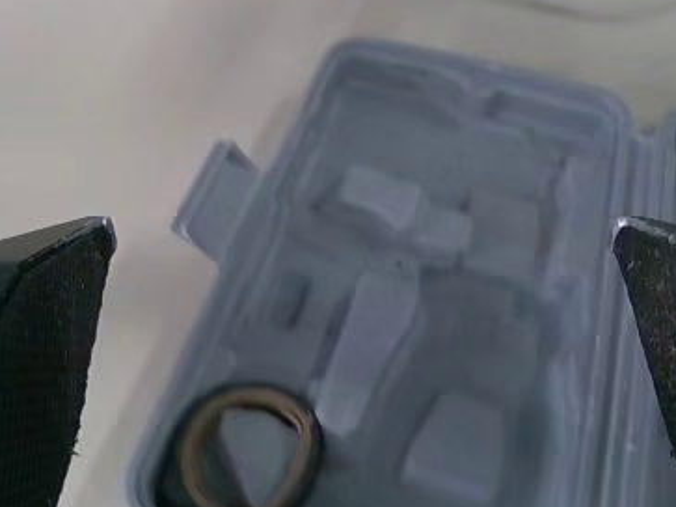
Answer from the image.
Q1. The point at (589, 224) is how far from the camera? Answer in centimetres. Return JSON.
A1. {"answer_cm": 25.6}

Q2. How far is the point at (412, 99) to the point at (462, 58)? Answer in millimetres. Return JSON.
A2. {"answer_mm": 25}

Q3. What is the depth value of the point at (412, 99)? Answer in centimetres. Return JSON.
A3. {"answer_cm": 29.4}

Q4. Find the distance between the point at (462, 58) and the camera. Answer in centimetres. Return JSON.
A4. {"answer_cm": 28.4}

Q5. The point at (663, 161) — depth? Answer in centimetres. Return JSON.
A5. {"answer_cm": 26.1}

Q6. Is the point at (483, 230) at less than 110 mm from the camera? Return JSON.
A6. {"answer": false}

